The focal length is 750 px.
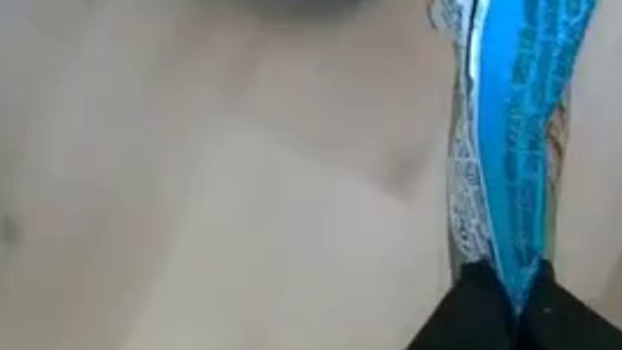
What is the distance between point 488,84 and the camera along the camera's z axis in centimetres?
9.9

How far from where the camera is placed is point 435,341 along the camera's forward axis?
0.259 ft

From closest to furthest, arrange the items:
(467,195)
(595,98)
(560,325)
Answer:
(560,325) → (467,195) → (595,98)

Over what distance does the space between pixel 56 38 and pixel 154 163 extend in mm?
42

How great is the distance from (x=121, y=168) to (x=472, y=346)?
0.422ft

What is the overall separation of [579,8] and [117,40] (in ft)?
0.412

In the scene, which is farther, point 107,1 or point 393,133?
point 107,1

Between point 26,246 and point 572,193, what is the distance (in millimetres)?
130

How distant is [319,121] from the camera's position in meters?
0.176

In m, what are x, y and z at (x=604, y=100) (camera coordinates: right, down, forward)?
(0.065, -0.016, 0.159)

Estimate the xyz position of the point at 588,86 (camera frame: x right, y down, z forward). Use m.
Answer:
(0.062, -0.020, 0.160)

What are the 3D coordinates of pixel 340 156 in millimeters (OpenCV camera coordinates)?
(7, -4, 174)

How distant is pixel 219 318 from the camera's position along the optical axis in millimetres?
177

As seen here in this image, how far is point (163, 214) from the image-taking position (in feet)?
0.604

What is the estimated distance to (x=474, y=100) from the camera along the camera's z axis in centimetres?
9.9

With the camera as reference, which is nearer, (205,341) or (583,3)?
(583,3)

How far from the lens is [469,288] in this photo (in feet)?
0.306

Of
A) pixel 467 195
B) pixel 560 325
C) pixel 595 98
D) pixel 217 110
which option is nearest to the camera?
pixel 560 325

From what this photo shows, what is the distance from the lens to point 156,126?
0.187 meters

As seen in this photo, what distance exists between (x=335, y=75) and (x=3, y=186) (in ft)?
0.284

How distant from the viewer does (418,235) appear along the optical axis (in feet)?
0.547

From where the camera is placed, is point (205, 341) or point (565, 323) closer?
point (565, 323)
